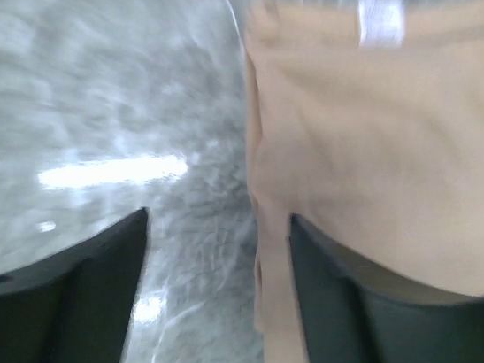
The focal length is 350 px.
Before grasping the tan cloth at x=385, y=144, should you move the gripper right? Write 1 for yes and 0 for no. 1
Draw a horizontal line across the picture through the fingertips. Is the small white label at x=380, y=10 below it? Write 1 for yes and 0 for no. 0
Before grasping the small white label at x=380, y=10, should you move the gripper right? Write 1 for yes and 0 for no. 1
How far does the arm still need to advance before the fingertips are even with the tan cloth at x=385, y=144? ~7.0 cm
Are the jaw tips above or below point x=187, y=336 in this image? above
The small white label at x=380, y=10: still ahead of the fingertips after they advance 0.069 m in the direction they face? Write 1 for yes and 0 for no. 1
